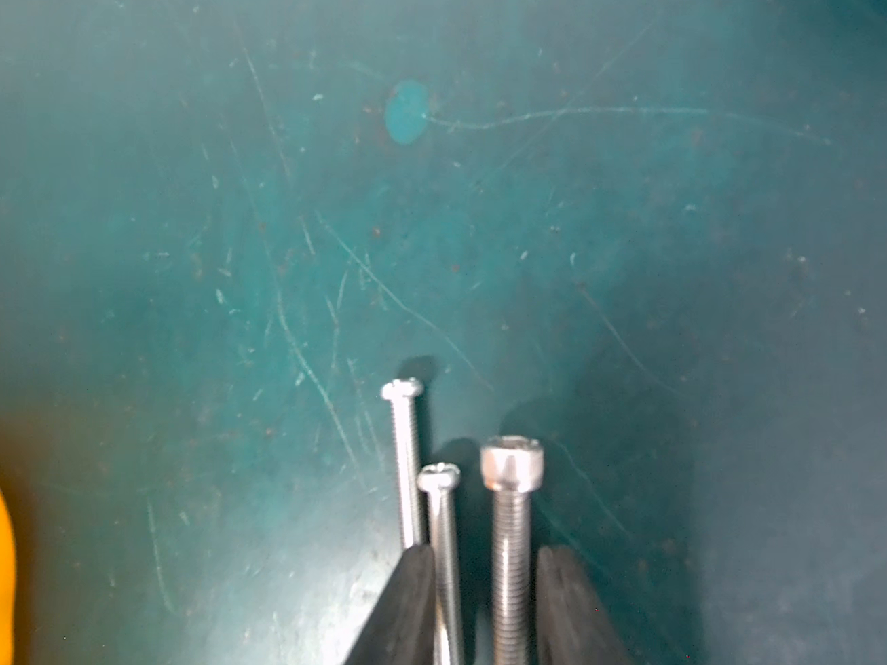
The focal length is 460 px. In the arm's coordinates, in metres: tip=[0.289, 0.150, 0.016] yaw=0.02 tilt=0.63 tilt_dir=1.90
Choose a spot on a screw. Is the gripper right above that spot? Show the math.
Screw: pixel (441, 476)
Going straight down, the gripper lands at: (473, 569)
Gap right in the picture ≈ -0.006 m
Gap up in the picture ≈ 0.020 m
Picture right, in the arm's axes = (cos(yaw), sin(yaw)) = (cos(0.02), sin(0.02)) = (1.000, 0.020)
Picture up, in the arm's axes = (-sin(yaw), cos(yaw)) = (-0.020, 1.000)
Move = gap right × picture right + gap up × picture up = -0.006 × (1.000, 0.020) + 0.020 × (-0.020, 1.000) = (-0.006, 0.020) m
Target = tip + move = (0.289, 0.150) + (-0.006, 0.020) = (0.283, 0.170) m
Distance to move = √((-0.006)² + 0.020²) = 0.021 m
Lined up (within 0.02 m)? 0.021 ≥ 0.02, so no
